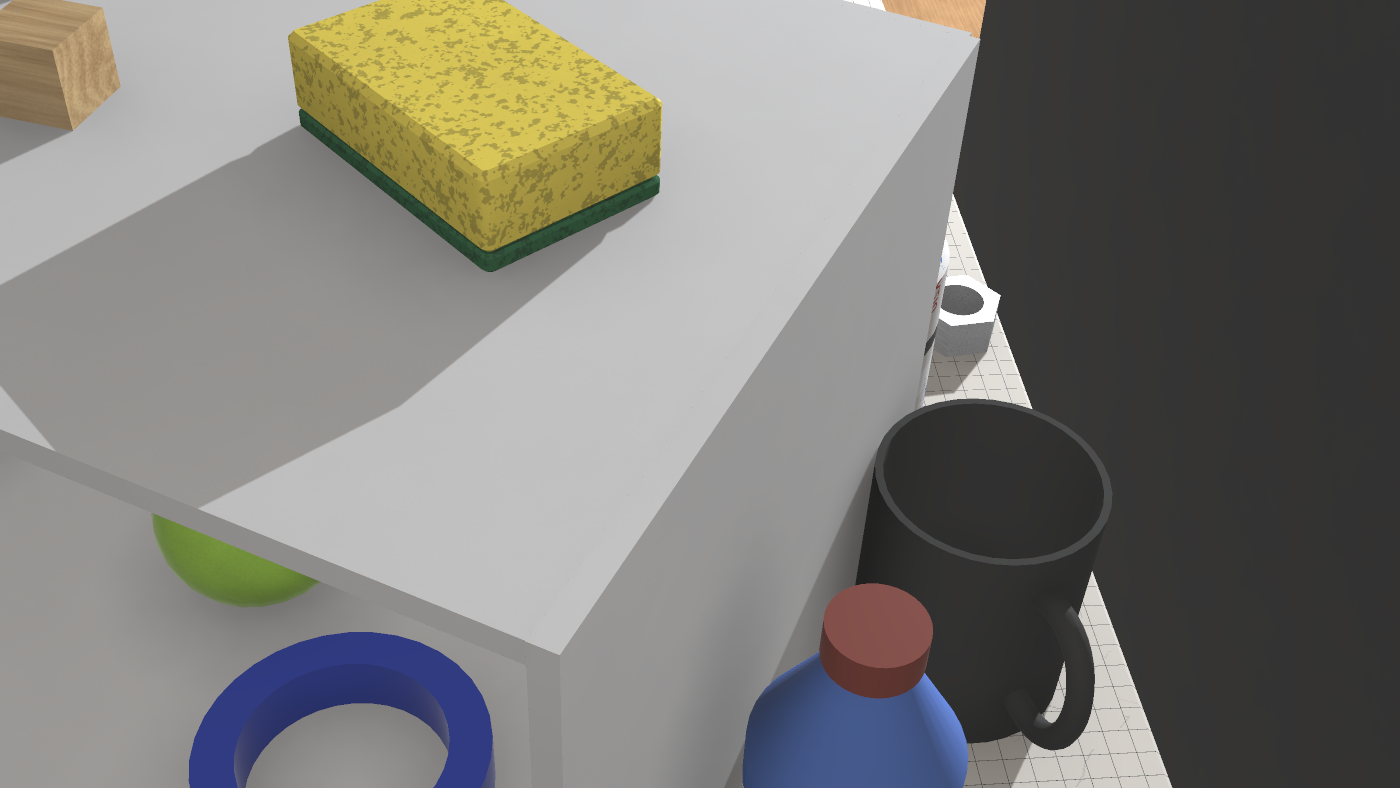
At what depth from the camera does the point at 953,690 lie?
60.3cm

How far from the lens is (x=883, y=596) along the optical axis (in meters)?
0.44

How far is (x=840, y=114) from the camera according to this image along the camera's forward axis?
1.634 feet

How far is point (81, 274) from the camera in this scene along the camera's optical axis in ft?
1.38

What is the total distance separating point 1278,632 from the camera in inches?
45.12

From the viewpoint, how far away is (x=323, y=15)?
53.1 cm

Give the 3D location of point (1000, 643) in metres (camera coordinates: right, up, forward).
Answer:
(0.110, -0.092, 0.583)

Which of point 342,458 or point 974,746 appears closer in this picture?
point 342,458

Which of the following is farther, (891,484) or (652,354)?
(891,484)

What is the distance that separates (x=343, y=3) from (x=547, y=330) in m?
0.19

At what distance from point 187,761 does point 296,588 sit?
76mm

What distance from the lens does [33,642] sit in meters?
0.63

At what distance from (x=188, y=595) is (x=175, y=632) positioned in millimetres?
20

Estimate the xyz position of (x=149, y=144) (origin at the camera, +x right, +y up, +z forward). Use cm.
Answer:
(-16.2, 7.4, 46.9)

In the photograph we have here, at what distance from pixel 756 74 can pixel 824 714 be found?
0.676ft

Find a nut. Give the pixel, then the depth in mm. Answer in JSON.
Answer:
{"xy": [965, 317], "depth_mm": 791}

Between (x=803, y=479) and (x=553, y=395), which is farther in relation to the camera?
(x=803, y=479)

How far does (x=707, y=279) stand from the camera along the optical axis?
0.43m
